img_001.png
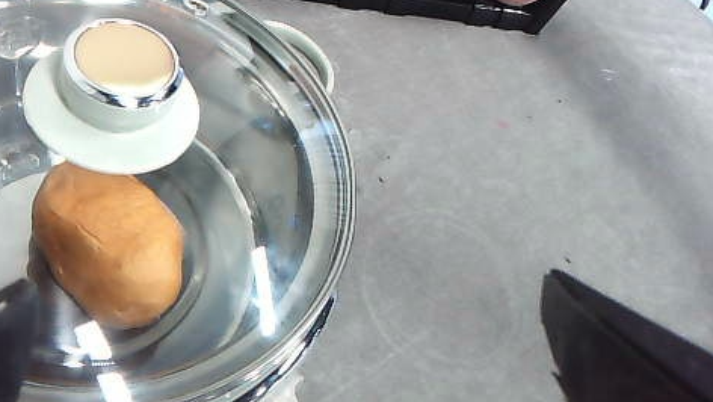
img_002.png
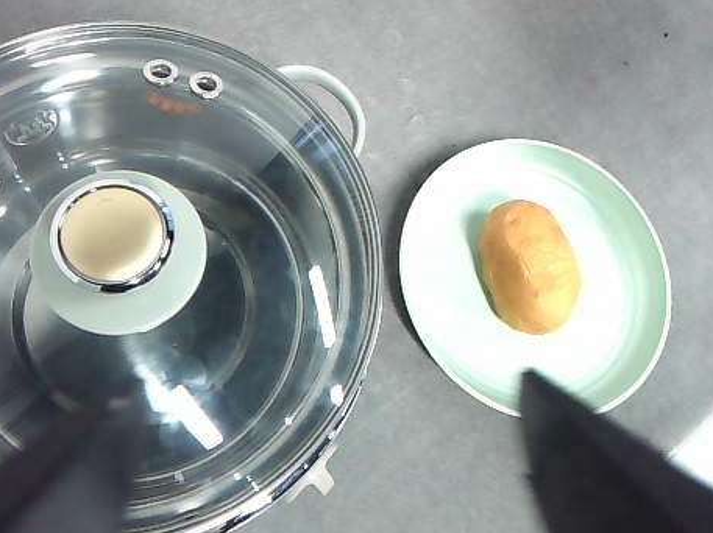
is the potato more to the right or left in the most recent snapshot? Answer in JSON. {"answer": "right"}
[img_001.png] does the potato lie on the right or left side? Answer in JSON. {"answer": "left"}
